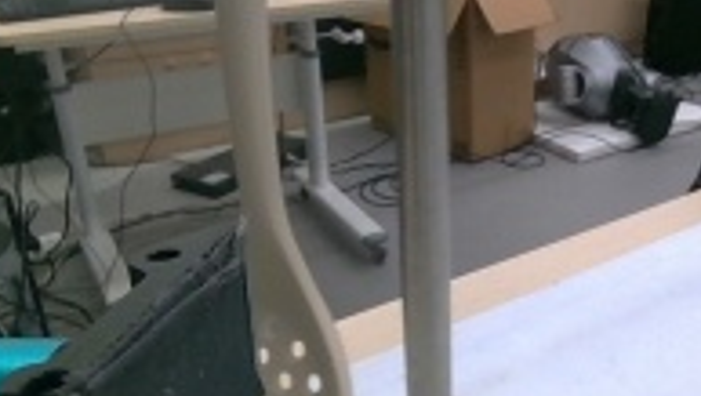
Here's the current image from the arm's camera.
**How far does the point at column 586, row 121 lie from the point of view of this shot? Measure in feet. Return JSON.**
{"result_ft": 8.8}

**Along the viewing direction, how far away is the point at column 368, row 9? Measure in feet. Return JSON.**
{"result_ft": 5.4}

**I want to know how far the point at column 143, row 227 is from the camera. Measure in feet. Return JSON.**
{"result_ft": 7.2}

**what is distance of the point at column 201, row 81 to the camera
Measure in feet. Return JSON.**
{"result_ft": 6.6}

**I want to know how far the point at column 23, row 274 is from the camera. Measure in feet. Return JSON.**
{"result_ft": 5.4}

